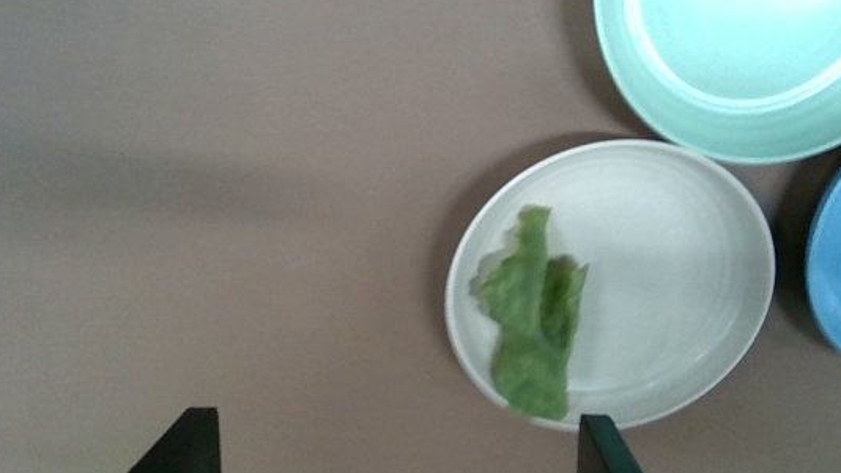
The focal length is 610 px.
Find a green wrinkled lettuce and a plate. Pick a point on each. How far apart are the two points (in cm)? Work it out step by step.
Green wrinkled lettuce: at (533, 292), depth ≈ 35.3 cm
Plate: at (670, 232), depth ≈ 37.5 cm
Difference in the image plane ≈ 9.4 cm
Depth difference = 37.5 - 35.3 = 2.2 cm
Distance = sqrt(difference in the image plane^2 + depth difference^2) = sqrt(9.4^2 + 2.2^2) = 9.7 cm
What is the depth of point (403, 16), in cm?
33.2
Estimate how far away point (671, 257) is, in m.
0.381
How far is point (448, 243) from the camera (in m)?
0.382
